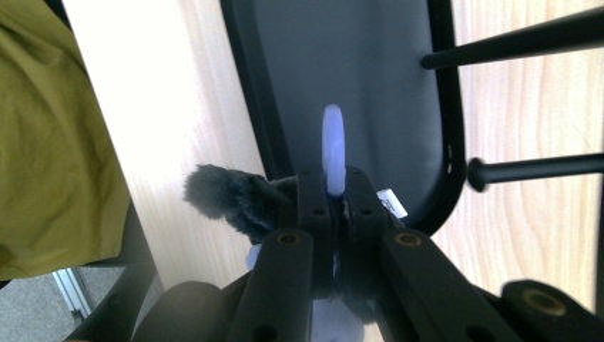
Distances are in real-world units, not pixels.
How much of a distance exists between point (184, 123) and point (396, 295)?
9.88 inches

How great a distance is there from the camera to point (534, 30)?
0.399 ft

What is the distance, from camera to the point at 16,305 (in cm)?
146.8

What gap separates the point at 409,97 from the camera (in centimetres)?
24.8

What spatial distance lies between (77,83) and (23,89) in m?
0.047

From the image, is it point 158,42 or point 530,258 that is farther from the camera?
point 530,258

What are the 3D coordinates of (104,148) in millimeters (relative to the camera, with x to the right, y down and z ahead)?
(-216, -24, 338)

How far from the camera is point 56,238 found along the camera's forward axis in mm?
375

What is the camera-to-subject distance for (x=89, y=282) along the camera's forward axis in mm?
1393

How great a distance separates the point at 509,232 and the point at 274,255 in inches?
11.50

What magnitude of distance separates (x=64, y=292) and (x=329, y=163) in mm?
1801

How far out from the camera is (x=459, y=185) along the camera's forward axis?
0.240m

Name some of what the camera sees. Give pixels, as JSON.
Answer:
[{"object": "pale lavender ring", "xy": [332, 146]}]

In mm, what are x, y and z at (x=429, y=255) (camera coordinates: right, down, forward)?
(27, 18, 65)

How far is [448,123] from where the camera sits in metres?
0.247

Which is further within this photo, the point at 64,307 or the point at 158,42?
the point at 64,307

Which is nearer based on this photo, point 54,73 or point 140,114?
point 140,114

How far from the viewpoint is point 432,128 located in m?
0.253
